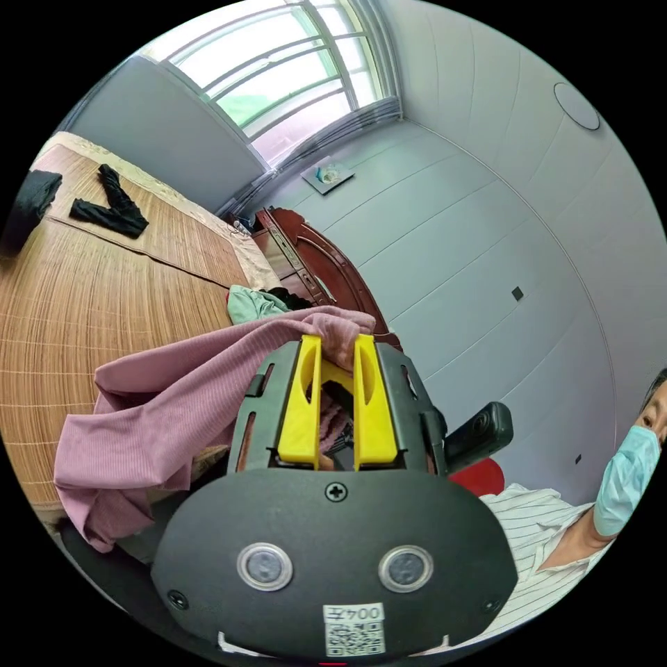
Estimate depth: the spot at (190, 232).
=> 0.88 m
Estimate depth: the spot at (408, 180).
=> 1.79 m
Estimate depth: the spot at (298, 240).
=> 1.96 m
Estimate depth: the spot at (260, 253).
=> 1.77 m
